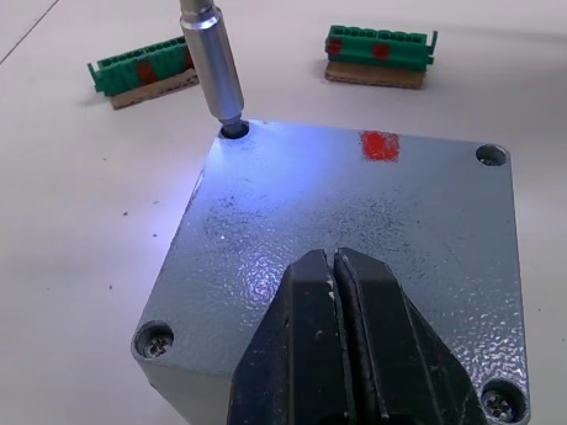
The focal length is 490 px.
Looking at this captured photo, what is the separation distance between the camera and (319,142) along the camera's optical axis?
0.428 feet

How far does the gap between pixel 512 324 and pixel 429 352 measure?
0.040 meters

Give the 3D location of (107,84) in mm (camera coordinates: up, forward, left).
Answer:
(54, 205, 74)

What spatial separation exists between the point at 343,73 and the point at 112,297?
13.3 centimetres

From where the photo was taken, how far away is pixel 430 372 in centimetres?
6.3

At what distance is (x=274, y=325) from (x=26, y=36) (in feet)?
0.794

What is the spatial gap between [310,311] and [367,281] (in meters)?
0.015

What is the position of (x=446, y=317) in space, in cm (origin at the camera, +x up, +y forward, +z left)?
(-2.1, 9.5, -3.2)

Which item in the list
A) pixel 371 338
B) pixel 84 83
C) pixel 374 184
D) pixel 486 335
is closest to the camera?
pixel 371 338

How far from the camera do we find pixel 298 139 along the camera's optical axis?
130mm

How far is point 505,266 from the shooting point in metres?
0.107

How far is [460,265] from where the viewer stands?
105 millimetres

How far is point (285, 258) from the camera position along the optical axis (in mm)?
105

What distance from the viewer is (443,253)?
106mm

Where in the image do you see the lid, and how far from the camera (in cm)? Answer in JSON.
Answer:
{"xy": [364, 230], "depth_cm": 11.2}

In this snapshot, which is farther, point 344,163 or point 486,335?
point 344,163

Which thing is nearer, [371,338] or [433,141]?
[371,338]

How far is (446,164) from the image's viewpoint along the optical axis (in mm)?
123
